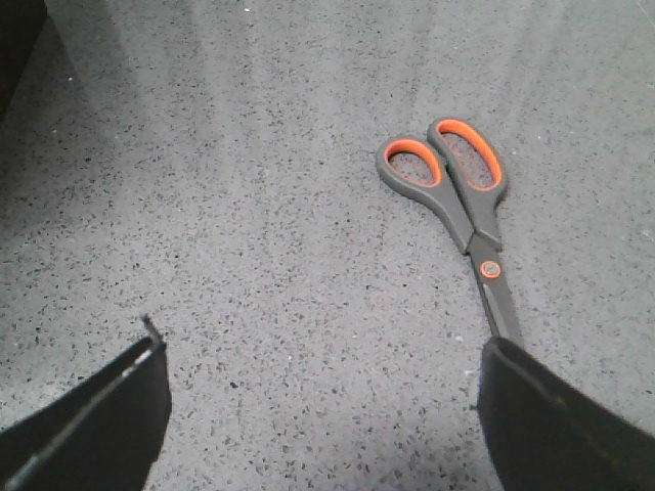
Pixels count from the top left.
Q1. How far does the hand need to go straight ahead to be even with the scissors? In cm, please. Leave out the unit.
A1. 19.1

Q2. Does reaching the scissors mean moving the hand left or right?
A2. right

